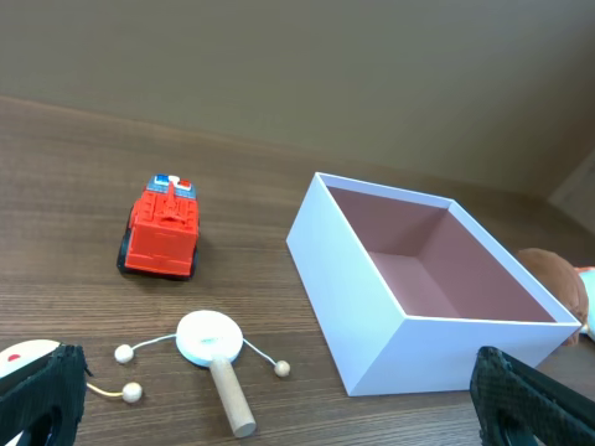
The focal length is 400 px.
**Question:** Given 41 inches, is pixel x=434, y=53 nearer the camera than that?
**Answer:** Yes.

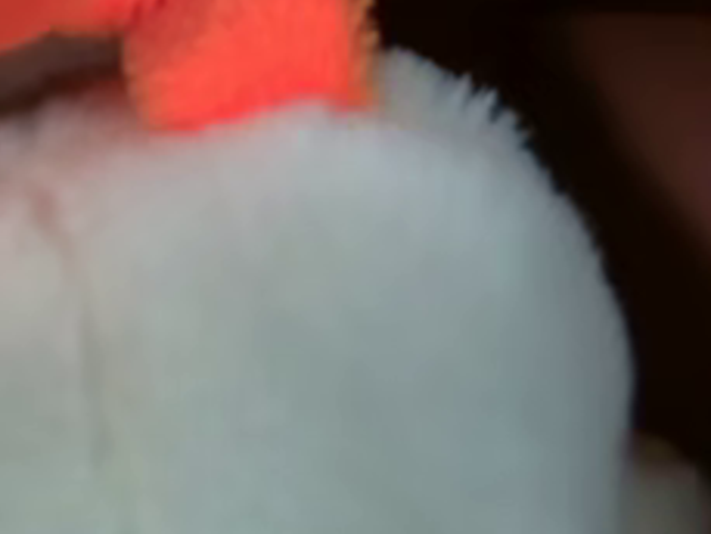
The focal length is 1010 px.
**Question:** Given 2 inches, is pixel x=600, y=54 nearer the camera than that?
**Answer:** No.

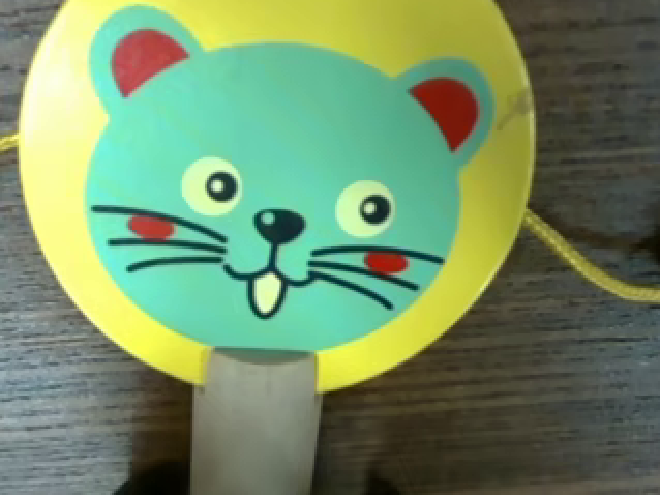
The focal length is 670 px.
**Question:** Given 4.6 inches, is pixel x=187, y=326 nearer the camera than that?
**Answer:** Yes.

